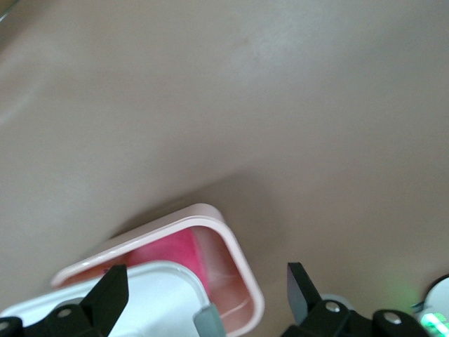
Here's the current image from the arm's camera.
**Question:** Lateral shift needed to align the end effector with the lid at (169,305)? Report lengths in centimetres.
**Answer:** The left/right gap between the gripper fingers and the lid at (169,305) measures 5.1 centimetres to the left.

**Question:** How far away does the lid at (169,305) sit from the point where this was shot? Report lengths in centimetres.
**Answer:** From where the picture was taken, the lid at (169,305) is about 30.1 centimetres away.

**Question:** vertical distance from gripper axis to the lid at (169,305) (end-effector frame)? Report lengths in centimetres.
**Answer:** Looking through the wrist camera, the vertical separation between the gripper's forward line and the lid at (169,305) is 10.6 centimetres down.

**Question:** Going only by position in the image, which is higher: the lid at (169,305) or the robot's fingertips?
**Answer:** In the image, the robot's fingertips appear higher than the lid at (169,305).

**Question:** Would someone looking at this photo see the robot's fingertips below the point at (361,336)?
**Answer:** No.

